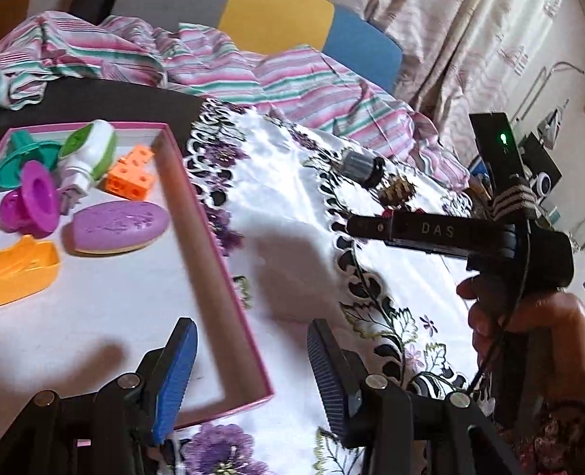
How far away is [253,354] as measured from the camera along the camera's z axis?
0.154 meters

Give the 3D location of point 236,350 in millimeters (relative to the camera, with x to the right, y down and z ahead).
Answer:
(-34, 71, 173)

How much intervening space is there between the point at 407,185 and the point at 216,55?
1.935 feet

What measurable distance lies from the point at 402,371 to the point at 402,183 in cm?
31.3

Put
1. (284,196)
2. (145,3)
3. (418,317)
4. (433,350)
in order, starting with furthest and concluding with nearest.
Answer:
(145,3), (284,196), (418,317), (433,350)

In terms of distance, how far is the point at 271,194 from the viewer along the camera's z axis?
32.8 centimetres

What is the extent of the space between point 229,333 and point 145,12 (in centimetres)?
102.7

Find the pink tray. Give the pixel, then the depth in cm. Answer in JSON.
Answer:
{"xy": [114, 311], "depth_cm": 15.7}

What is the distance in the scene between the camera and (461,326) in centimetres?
33.2

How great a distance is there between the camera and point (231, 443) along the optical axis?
0.135 metres

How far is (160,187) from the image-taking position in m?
0.257

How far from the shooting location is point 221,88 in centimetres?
60.7

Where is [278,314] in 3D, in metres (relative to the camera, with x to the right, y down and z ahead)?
(-0.010, 0.058, 0.218)

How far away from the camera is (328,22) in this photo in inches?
34.49

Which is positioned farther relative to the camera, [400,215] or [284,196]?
[284,196]

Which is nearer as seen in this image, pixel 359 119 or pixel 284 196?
pixel 284 196

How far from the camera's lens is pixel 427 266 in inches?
15.68

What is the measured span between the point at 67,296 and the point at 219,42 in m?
0.810
